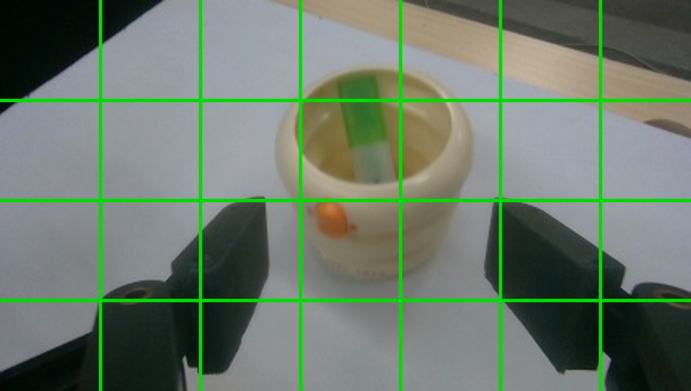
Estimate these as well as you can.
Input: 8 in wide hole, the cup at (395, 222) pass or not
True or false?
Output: true
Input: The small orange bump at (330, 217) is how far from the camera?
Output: 6.4 in
